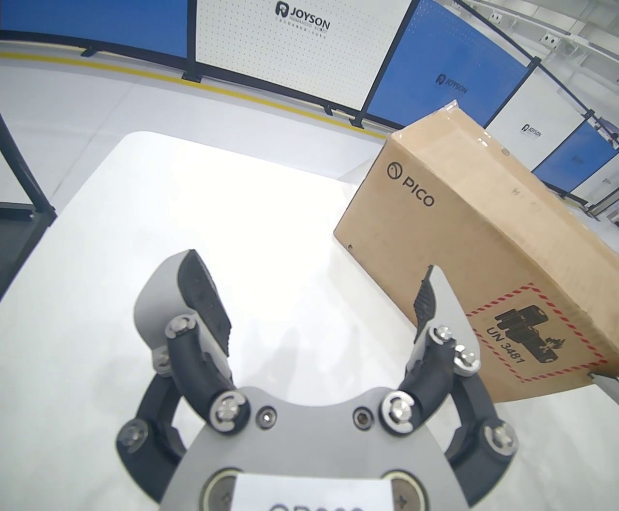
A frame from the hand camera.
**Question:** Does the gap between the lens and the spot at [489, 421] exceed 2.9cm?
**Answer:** yes

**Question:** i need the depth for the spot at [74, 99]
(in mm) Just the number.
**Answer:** 1186

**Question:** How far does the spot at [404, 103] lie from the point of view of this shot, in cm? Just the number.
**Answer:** 219.0

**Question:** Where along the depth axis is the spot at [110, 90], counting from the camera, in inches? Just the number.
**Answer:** 52.4

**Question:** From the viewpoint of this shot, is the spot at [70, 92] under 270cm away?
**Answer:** yes

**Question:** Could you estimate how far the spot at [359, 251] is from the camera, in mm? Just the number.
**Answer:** 336

